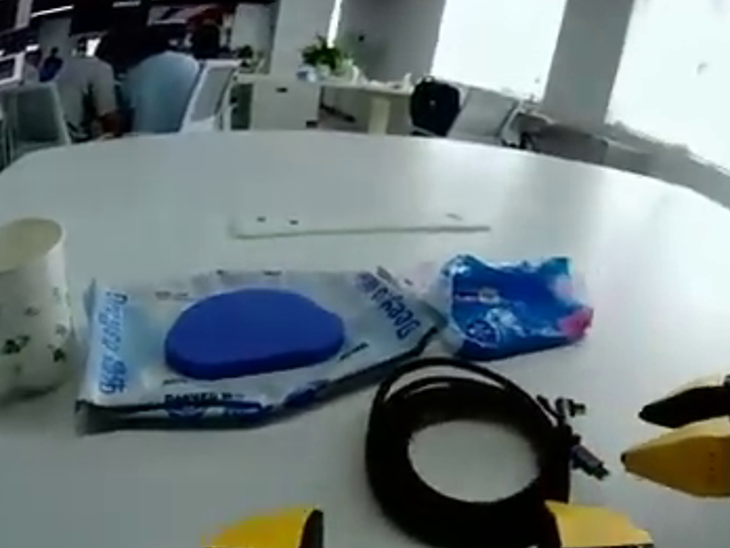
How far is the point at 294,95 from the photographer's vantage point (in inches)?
117.52

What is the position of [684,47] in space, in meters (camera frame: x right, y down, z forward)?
(1.840, -1.449, 1.905)

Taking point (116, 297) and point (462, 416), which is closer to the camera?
point (462, 416)

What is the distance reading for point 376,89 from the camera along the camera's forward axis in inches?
126.81

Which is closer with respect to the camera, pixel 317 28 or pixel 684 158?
pixel 684 158

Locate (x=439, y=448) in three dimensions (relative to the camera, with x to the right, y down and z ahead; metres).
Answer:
(0.037, 0.087, 0.210)

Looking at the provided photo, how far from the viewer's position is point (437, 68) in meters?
4.250

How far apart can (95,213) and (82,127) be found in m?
1.784

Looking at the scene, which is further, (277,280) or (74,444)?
(277,280)

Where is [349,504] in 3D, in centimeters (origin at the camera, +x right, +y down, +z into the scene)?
(-0.9, 9.9, 17.5)

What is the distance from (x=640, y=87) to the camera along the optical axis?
7.412 ft

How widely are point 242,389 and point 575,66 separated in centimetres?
328.4

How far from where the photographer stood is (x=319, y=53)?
131.02 inches

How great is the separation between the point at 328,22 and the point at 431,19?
4.575 ft

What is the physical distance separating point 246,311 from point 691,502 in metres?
0.294

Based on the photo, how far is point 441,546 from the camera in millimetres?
158

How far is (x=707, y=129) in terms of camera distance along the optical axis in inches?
74.43

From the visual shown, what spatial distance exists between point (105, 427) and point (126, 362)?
4.1 cm

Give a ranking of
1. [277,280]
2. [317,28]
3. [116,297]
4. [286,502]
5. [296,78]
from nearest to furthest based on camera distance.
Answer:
[286,502] < [116,297] < [277,280] < [296,78] < [317,28]

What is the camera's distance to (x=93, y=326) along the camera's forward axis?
0.221 metres

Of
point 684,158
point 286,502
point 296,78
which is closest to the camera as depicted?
point 286,502

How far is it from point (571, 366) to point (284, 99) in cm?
306.6

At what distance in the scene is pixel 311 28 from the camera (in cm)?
488.4
